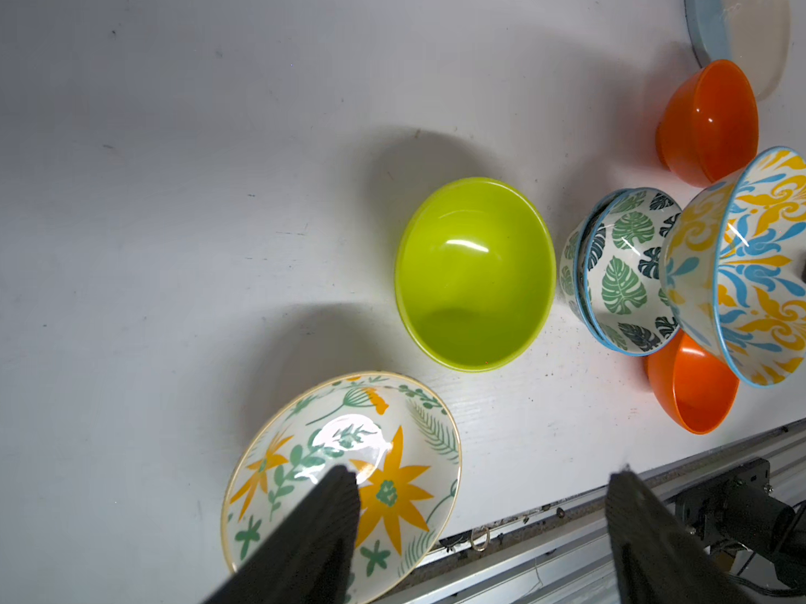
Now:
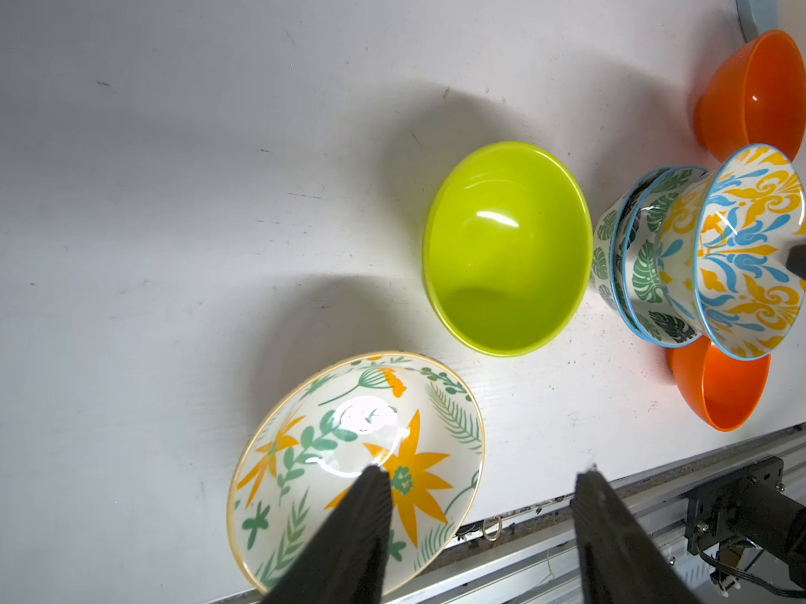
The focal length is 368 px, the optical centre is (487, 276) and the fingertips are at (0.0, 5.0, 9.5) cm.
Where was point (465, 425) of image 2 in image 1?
[443, 437]
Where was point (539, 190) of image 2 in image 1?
[505, 218]
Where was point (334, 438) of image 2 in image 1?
[322, 455]
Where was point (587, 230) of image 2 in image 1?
[550, 251]
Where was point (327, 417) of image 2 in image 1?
[314, 435]
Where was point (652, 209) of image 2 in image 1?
[616, 227]
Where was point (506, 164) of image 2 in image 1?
[473, 197]
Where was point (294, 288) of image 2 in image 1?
[281, 317]
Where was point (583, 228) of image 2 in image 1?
[546, 250]
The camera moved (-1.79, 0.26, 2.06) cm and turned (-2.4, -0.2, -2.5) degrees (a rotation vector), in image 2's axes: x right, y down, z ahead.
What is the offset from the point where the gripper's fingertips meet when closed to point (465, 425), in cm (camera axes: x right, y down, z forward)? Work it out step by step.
In image 1: (443, 437)
Lens distortion: small
Corrected for the turn = (443, 437) rotated by (2.4, 0.2, 2.5) degrees = (439, 417)
Disparity in x = 439 − 465 = -26 px
Pixels from centre = 439 − 487 = -48 px
Depth = (focal length × move right − pixels from centre × move ahead) / disparity = (368 × (-1.79) − (-48) × 2.06) / (-26) = (-658.72 − (-98.88)) / (-26) = -559.84 / (-26) = 21.5 cm
Right of the camera ≈ -1.3 cm
Down from the camera ≈ 8.2 cm
From the fingertips = (right, down, depth) − fingertips = (-1.3, 8.2, 21.5) − (0.0, 5.0, 9.5) = (-1.3, 3.2, 12.0) cm
If I closed now, would that point be between the fingertips? no
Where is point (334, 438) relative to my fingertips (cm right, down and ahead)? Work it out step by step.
In image 1: (322, 455)
Lens distortion: small
Corrected for the turn = (322, 455) rotated by (2.4, 0.2, 2.5) degrees = (319, 429)
Disparity in x = 319 − 334 = -15 px
Pixels from centre = 319 − 487 = -168 px
Depth = (focal length × move right − pixels from centre × move ahead) / disparity = (368 × (-1.79) − (-168) × 2.06) / (-15) = (-658.72 − (-346.08)) / (-15) = -312.64 / (-15) = 20.8 cm
Right of the camera ≈ -8.7 cm
Down from the camera ≈ 8.6 cm
From the fingertips = (right, down, depth) − fingertips = (-8.7, 8.6, 20.8) − (0.0, 5.0, 9.5) = (-8.7, 3.6, 11.3) cm
If I closed now, would that point be between the fingertips? no
